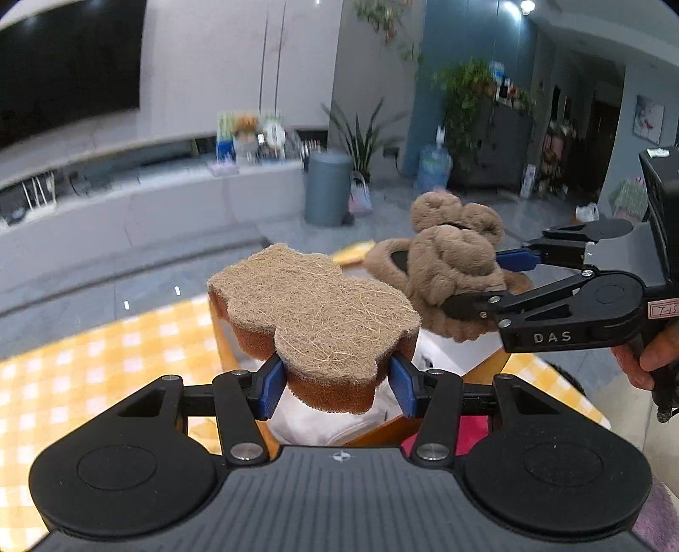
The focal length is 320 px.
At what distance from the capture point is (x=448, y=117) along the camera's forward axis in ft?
7.352

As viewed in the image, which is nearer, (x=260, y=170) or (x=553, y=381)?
(x=553, y=381)

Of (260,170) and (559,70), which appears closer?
(260,170)

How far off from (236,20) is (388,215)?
151.2 cm

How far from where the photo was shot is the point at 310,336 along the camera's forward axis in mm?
127

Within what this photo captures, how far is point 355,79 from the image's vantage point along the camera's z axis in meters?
1.765

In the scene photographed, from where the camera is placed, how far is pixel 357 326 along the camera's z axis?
0.432 ft

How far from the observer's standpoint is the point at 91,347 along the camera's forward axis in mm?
344

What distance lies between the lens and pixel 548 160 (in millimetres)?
3538

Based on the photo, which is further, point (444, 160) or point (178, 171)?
point (444, 160)

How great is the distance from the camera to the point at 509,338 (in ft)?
0.469

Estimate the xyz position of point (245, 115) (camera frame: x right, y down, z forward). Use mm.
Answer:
(-517, -932, 1530)

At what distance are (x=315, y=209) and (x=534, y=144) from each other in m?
3.160

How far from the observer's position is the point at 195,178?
4.585 feet

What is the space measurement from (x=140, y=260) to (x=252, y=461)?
1.558m

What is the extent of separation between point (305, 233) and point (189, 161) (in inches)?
31.48

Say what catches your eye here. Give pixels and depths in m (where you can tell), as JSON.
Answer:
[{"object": "bear-shaped sponge", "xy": [314, 314], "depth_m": 0.136}, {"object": "slippers", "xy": [449, 263], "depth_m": 0.197}, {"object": "open box", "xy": [458, 361]}, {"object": "yellow checked cloth", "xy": [85, 361], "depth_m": 0.323}, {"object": "grey bin", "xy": [326, 187], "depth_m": 1.603}]

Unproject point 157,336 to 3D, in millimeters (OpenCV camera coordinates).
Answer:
(-256, 75, 390)
